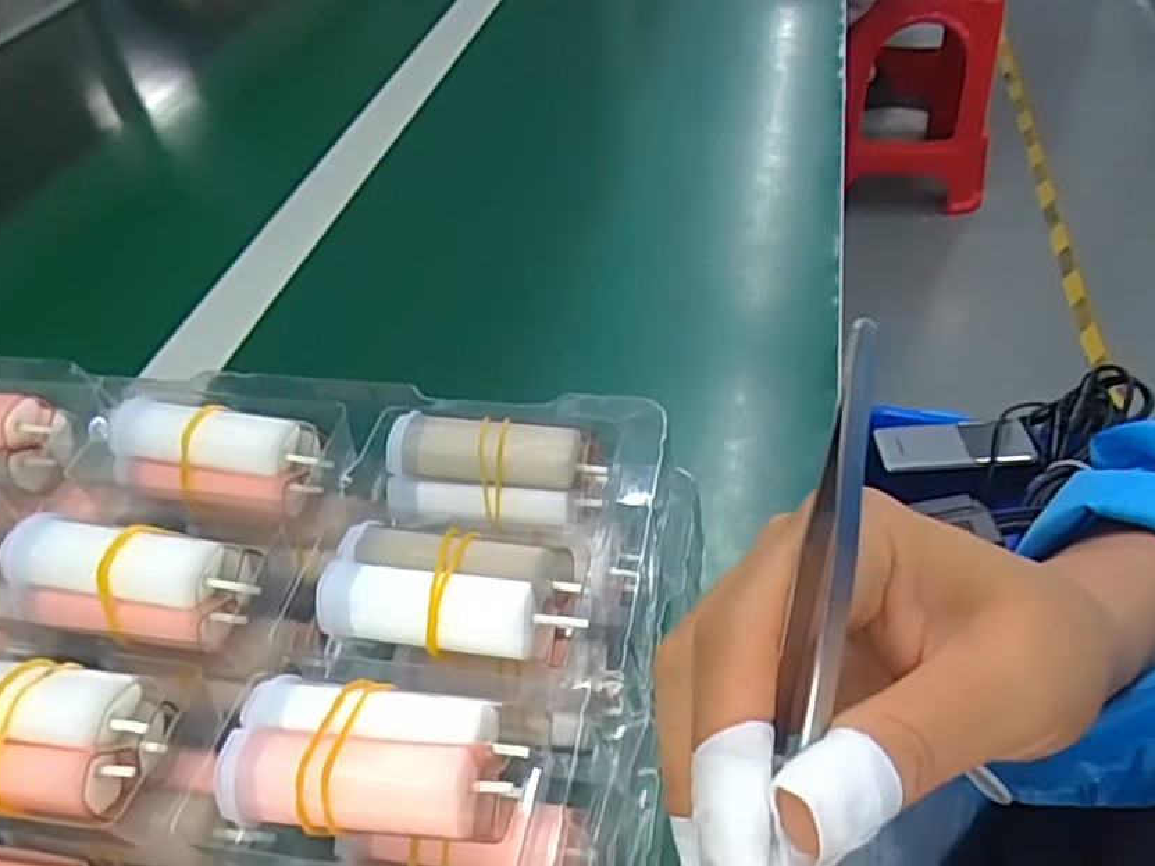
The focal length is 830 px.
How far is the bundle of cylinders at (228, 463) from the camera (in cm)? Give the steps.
Edges: (107, 441), (324, 467)
Actual span ≈ 7.3 cm
Apparent span = √((324 - 107)² + (467 - 441)²) = 219 px
Depth = focal length · actual span / apparent span = 830 · 7.3 / 219 = 27.7 cm
